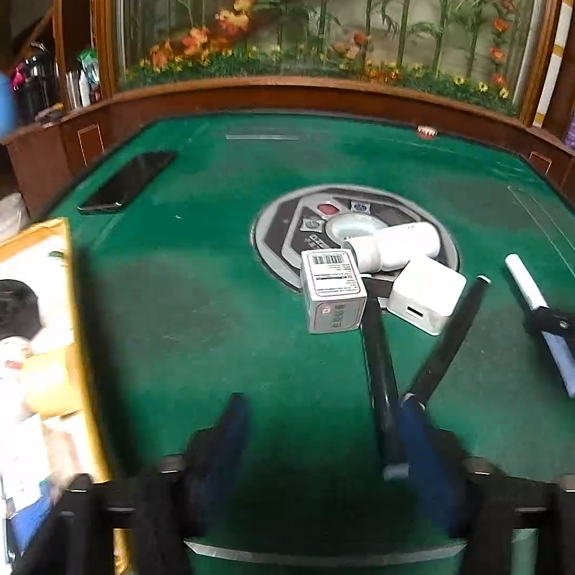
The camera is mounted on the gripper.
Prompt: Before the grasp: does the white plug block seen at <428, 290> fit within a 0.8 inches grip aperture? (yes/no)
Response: no

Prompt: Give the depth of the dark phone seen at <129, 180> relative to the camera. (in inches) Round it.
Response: around 13 inches

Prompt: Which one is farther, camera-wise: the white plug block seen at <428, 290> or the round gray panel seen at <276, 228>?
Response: the round gray panel

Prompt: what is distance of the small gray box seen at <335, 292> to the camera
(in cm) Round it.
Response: around 20 centimetres

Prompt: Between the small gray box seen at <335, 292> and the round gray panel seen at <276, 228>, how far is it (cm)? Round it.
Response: around 13 centimetres

